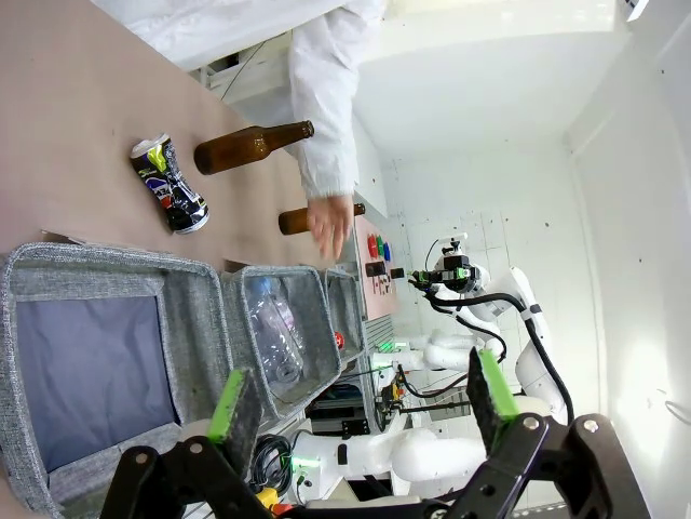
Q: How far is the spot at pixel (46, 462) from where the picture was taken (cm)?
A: 24.2
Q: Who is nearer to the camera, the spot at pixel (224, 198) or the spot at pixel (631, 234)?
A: spot at pixel (224, 198)
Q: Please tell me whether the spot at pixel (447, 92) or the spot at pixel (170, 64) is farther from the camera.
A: spot at pixel (447, 92)
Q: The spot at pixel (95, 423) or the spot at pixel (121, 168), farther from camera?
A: spot at pixel (121, 168)
